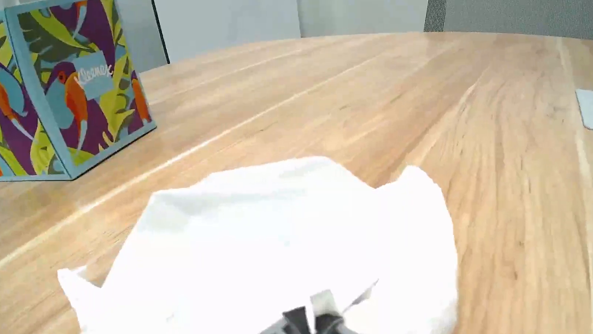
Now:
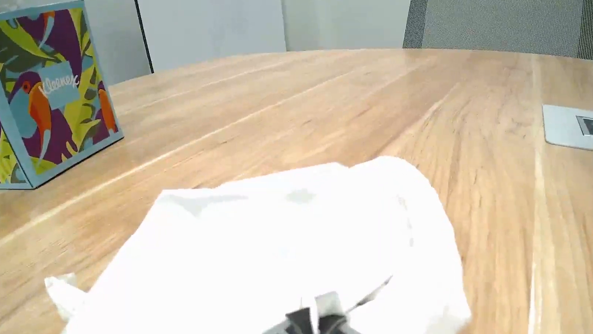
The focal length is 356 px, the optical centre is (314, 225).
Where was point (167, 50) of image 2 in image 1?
[183, 38]
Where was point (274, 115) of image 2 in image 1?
[307, 102]
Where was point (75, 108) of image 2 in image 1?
[110, 98]
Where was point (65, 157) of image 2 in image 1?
[102, 148]
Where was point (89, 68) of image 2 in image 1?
[122, 58]
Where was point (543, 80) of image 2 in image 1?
[573, 64]
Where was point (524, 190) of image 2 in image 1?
[572, 176]
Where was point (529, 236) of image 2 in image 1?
[583, 221]
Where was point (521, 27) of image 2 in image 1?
[544, 9]
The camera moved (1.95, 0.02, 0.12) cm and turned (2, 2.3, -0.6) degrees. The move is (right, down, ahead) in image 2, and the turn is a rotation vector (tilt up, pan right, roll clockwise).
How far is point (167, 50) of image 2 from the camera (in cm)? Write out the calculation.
Match in image 1: (183, 38)
Lens distortion: too large to triangulate
Depth: about 186.4 cm
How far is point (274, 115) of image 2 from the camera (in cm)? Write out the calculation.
Match in image 1: (307, 102)
Lens distortion: small
Without the rotation = (307, 102) rotated by (-2, -2.3, 0.6) degrees = (294, 115)
Shift in x = 294 - 274 = 20 px
Pixels from centre = 294 - 314 = -20 px
Depth = (focal length * move right - pixels from centre * move ahead) / shift = (356 * 1.95 - (-20) * 0.12) / 20 = (694.2 - (-2.4)) / 20 = 696.6 / 20 = 34.8 cm
